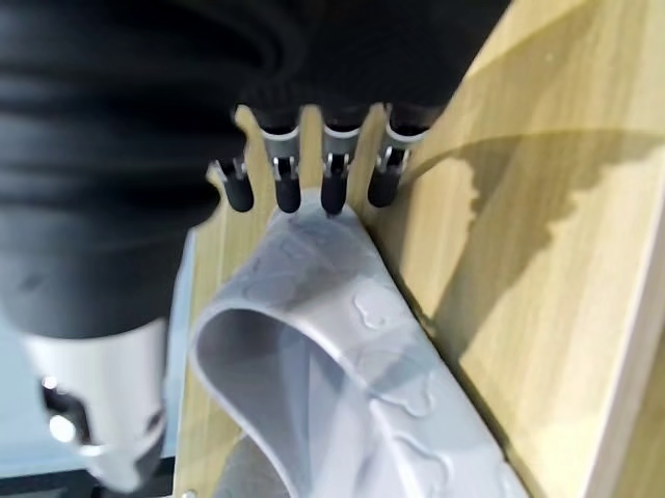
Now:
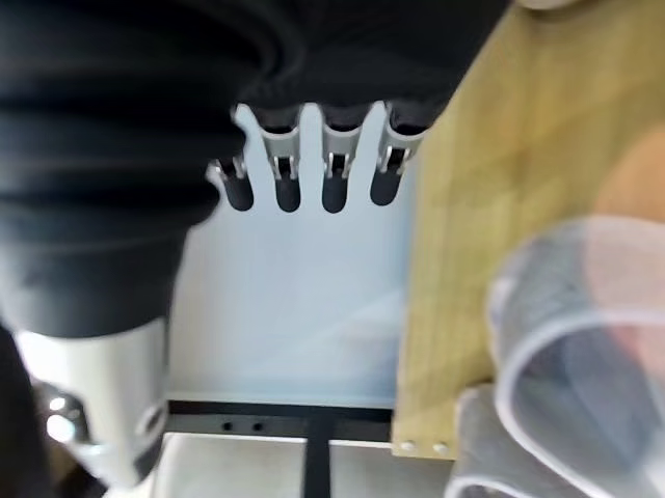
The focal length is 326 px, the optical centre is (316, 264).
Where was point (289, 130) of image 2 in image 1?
on the gripper
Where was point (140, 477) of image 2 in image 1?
on the gripper
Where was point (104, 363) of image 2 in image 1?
on the gripper
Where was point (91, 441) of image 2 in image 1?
on the gripper
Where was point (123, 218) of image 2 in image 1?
on the gripper
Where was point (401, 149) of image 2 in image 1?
on the gripper
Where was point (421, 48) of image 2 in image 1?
on the gripper
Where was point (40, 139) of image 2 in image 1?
on the gripper
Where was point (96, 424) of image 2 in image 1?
on the gripper
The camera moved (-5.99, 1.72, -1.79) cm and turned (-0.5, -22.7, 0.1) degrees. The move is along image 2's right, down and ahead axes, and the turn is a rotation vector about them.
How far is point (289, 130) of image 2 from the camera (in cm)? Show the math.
In image 1: it moves with the camera, so can't triangulate
Depth by eye ≈ 12.7 cm
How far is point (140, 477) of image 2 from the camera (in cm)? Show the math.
In image 1: it moves with the camera, so can't triangulate
Depth by eye ≈ 8.3 cm
